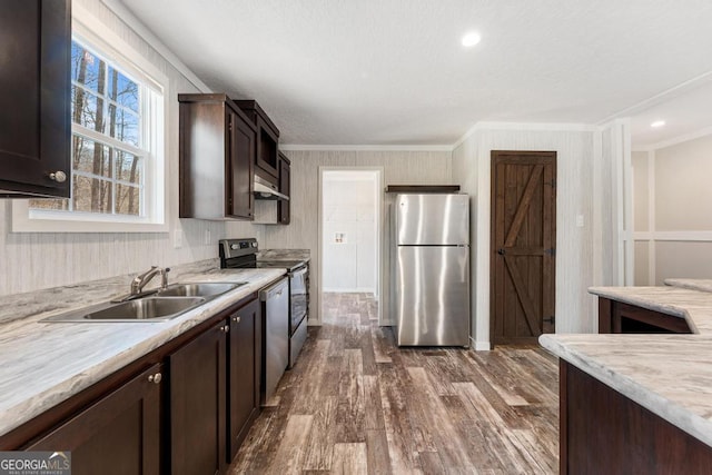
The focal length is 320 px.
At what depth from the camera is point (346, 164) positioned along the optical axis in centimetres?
430

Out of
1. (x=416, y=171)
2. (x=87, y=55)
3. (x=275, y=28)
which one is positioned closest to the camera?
(x=87, y=55)

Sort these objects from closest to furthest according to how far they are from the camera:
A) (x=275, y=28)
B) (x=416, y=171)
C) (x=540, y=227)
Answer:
1. (x=275, y=28)
2. (x=540, y=227)
3. (x=416, y=171)

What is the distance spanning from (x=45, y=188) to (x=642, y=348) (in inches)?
67.5

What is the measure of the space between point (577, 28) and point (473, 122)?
1.57 metres

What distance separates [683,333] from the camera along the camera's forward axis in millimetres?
1312

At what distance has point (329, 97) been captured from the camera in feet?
9.21

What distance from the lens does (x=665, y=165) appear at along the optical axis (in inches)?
173

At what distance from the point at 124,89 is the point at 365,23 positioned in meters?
1.43

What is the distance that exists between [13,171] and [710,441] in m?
1.56

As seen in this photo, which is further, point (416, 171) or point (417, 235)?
point (416, 171)

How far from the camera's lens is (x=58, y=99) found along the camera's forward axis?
0.94 metres

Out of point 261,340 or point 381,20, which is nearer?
point 381,20

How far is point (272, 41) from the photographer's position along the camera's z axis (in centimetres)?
198

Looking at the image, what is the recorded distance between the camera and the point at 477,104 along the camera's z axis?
9.58 ft

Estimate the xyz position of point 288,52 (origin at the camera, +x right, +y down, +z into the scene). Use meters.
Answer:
(-0.45, -1.23, 2.11)

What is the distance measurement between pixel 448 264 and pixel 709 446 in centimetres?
296

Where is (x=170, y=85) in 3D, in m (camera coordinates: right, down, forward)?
(-1.23, -1.01, 2.11)

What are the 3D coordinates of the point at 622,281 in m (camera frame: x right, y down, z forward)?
(2.78, 0.46, 3.31)

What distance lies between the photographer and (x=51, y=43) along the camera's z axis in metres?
0.92

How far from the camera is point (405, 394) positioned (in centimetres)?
244

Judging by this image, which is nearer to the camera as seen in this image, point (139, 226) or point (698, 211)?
point (139, 226)

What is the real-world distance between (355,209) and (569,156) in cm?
400
